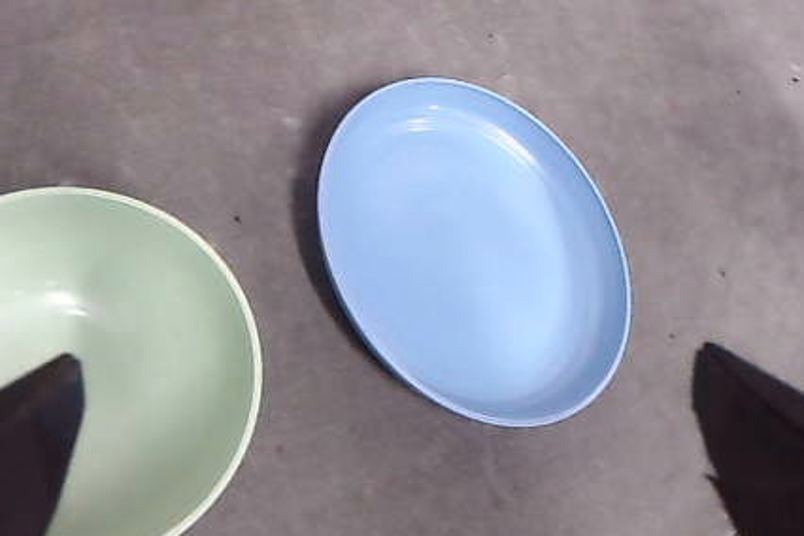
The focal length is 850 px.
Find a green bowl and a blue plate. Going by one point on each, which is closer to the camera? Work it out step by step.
Green bowl: at (144, 374), depth ≈ 36.2 cm
Blue plate: at (472, 248), depth ≈ 48.1 cm
Depths: 36.2 < 48.1
Closer: green bowl
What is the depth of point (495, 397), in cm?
43.5
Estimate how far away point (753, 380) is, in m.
0.11
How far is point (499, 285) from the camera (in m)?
0.48
